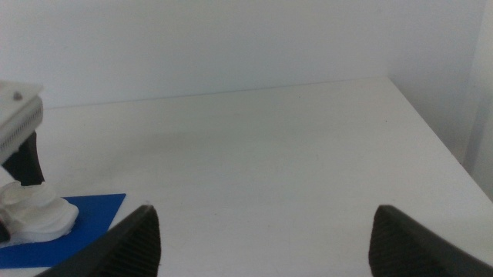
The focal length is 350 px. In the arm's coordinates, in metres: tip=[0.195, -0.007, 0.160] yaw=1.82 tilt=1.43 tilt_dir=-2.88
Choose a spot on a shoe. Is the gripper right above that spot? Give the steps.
Shoe: pixel (31, 214)
Going straight down, the gripper lands: below the image
Gap right in the image ≈ -0.233 m
Gap up in the image ≈ 0.179 m
Image right, in the arm's axes = (cos(yaw), sin(yaw)) = (cos(1.82), sin(1.82)) = (-0.247, 0.969)
Image up, in the arm's axes = (-sin(yaw), cos(yaw)) = (-0.969, -0.247)
Move = gap right × image right + gap up × image up = -0.233 × (-0.247, 0.969) + 0.179 × (-0.969, -0.247) = (-0.116, -0.270) m
New position = tip + move = (0.195, -0.007) + (-0.116, -0.270) = (0.079, -0.277) m
Distance to move = √((-0.116)² + (-0.270)²) = 0.294 m
Lined up (within 0.02 m)? 0.294 ≥ 0.02, so no
